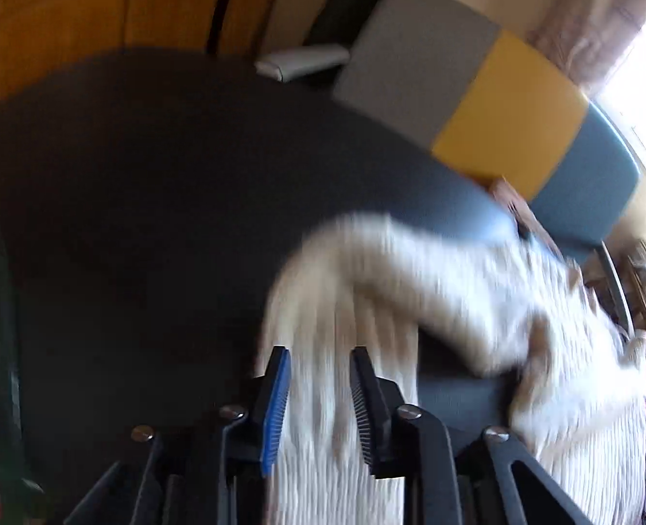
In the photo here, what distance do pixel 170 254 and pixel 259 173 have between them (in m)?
0.10

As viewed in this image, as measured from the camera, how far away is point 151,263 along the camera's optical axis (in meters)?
0.16

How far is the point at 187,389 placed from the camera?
13.1 centimetres

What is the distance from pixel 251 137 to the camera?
0.26m

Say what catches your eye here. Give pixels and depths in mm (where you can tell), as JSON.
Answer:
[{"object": "dark round table", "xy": [157, 179], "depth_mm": 198}, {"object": "cream ribbed knit garment", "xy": [470, 286]}]

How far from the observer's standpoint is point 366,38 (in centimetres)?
74.5

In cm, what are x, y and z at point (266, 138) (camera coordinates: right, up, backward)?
(-5.3, 11.9, -26.4)

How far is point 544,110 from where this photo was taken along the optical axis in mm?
657

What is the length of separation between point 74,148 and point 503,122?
3.356 feet

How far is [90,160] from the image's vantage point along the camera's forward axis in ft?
0.61

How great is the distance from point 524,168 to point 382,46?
0.60 meters

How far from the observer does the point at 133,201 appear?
18.1 centimetres

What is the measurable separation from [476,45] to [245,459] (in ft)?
3.41

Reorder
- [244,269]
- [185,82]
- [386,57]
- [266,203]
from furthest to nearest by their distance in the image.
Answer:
[386,57] > [185,82] > [266,203] > [244,269]

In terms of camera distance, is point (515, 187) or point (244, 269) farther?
point (515, 187)

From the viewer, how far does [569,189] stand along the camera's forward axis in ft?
2.45

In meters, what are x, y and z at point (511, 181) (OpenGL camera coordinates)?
(0.630, 0.273, -0.827)
